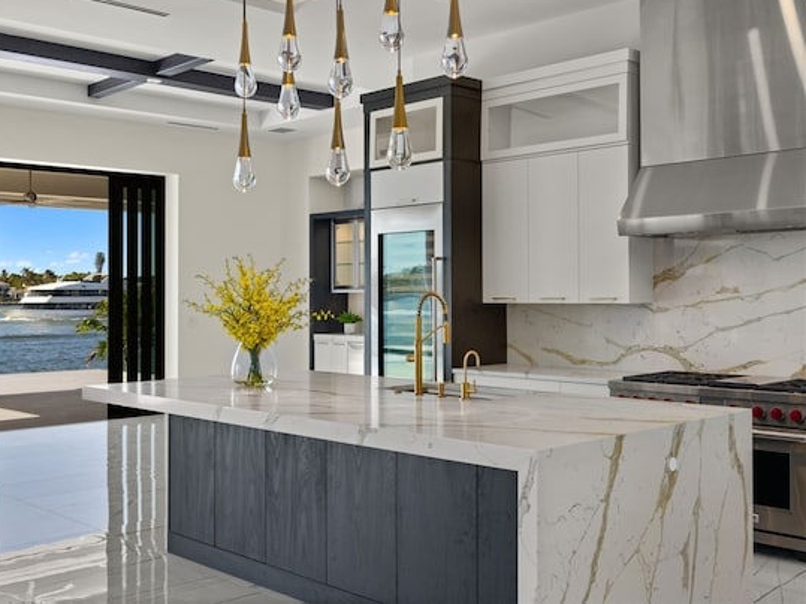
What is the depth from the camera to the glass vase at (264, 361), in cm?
399.0
